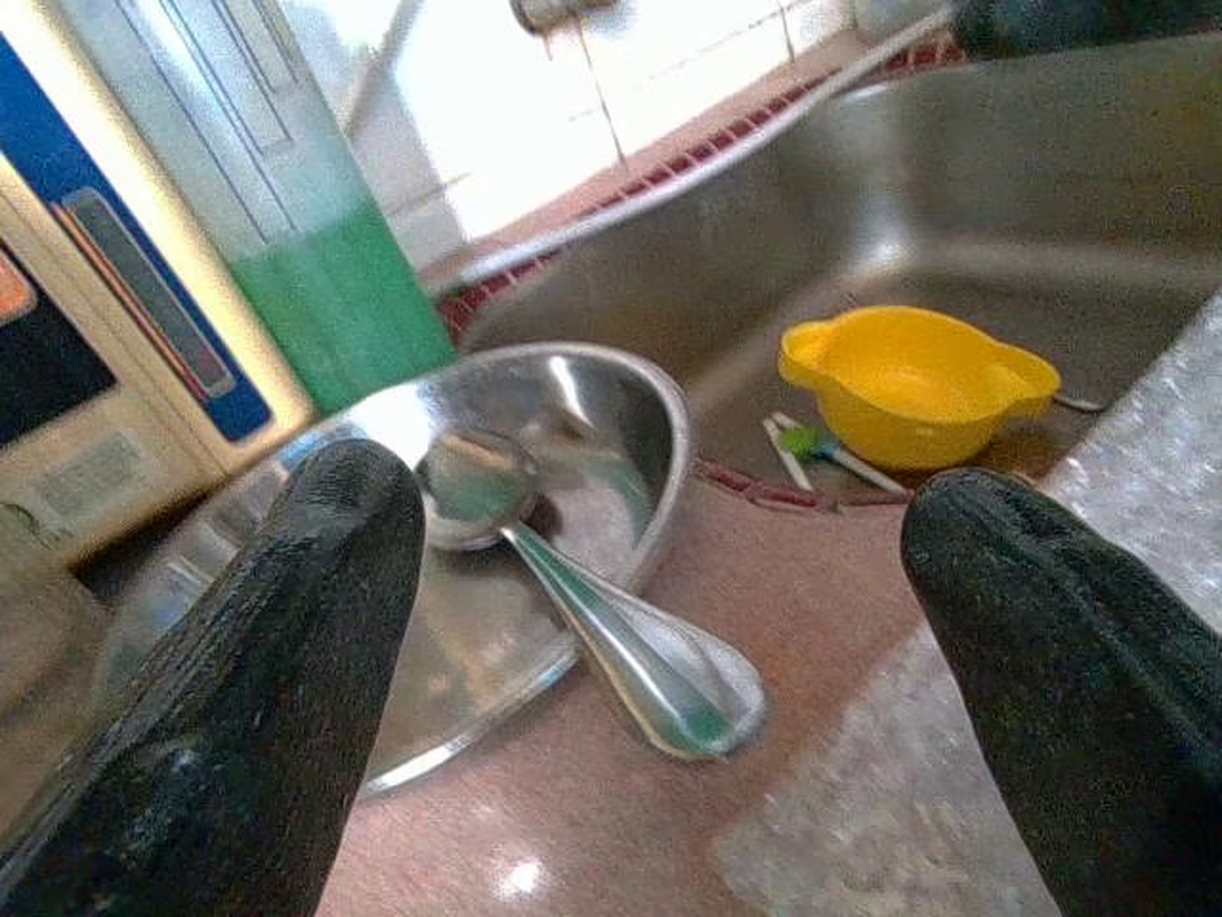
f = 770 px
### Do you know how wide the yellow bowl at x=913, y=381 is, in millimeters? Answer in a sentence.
For the yellow bowl at x=913, y=381, the width is 130 millimeters.

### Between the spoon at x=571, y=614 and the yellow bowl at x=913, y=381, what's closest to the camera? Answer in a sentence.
In the comparison between the spoon at x=571, y=614 and the yellow bowl at x=913, y=381, the closer to the camera is the spoon.

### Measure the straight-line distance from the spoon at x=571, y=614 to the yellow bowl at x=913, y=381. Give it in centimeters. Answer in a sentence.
In the real scene, the spoon at x=571, y=614 and the yellow bowl at x=913, y=381 are separated by 34.3 centimeters, point to point.

